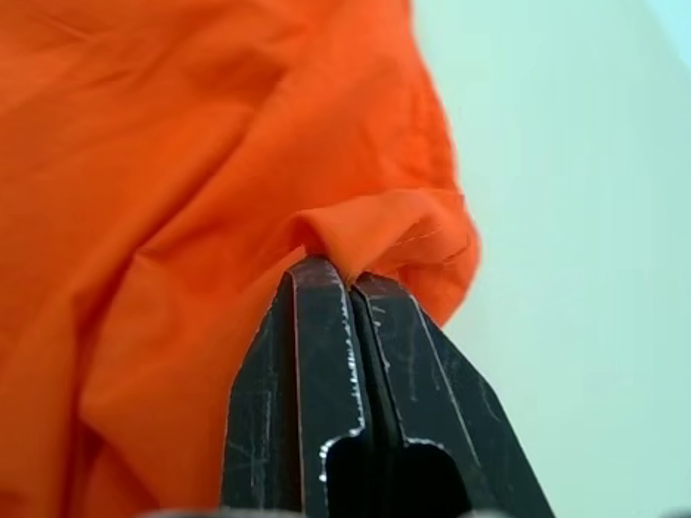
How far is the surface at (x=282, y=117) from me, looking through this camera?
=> approximately 126 mm
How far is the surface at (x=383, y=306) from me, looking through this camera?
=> approximately 74 mm
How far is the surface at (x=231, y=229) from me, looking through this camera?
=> approximately 117 mm
